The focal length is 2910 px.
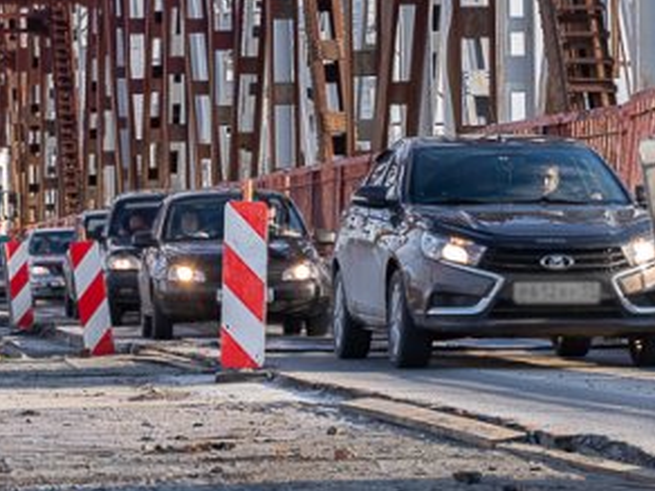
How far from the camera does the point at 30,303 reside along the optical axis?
36.1 m

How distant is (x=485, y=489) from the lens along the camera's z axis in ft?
29.3

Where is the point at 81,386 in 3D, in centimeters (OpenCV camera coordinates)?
(-149, 86, 1773)

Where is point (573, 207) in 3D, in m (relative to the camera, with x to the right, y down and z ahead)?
(1.62, -0.25, 19.18)

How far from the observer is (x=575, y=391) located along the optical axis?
51.5 ft

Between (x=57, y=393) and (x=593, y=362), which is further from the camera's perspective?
(x=593, y=362)

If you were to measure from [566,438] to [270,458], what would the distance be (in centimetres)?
109

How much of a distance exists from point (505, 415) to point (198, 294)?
570 inches

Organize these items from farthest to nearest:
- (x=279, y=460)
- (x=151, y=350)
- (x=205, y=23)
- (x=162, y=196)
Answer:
(x=205, y=23) > (x=162, y=196) > (x=151, y=350) > (x=279, y=460)

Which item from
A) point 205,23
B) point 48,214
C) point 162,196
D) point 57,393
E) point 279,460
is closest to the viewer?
point 279,460

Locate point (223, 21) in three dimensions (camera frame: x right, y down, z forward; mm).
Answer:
(-2232, -4800, 62352)

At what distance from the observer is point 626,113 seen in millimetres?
24851

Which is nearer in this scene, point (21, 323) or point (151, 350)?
point (151, 350)

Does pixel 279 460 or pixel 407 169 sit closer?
pixel 279 460

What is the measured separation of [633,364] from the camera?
19.4m

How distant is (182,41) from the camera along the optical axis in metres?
52.1

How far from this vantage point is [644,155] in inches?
276

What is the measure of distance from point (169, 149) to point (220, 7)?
33.8 ft

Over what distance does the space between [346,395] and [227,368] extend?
343 centimetres

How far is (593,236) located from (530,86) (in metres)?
22.6

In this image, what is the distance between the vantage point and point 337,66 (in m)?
36.8

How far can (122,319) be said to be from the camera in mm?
36014

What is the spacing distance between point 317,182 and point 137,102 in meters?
26.2
